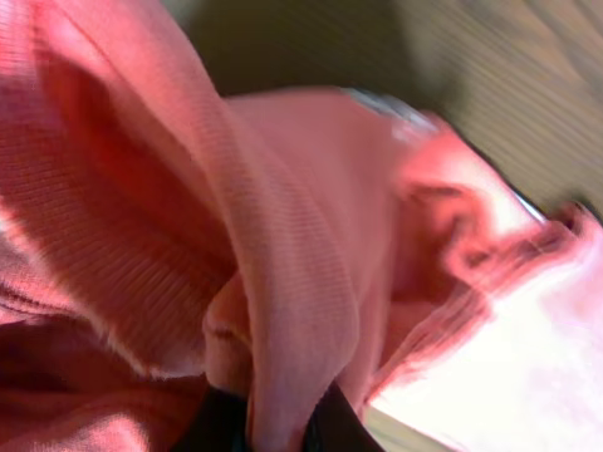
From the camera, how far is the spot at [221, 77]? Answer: 0.200 metres
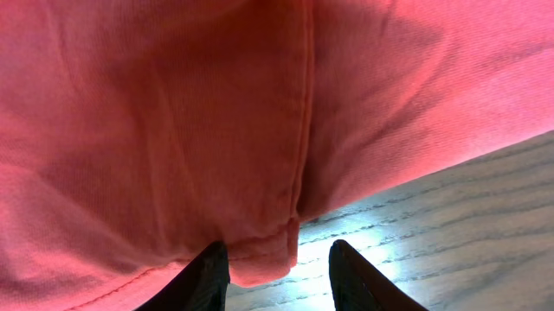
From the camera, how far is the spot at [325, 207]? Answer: 0.099 metres
